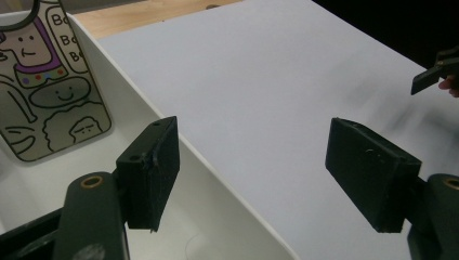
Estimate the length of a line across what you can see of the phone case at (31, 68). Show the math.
True size ≈ 10.6 cm
Endpoints: (13, 23), (65, 149)
Size in pixels = √((65 − 13)² + (149 − 23)²) = 136 px
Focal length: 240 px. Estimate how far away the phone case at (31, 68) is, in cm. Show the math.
Depth = focal length × true size / size in pixels = 240 × 10.6 / 136 = 18.7 cm
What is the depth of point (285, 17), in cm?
50.0
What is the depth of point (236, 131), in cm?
28.9
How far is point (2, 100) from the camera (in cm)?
18.0
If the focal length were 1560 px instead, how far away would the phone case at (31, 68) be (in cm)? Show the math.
Depth = focal length × true size / size in pixels = 1560 × 10.6 / 136 = 121.6 cm
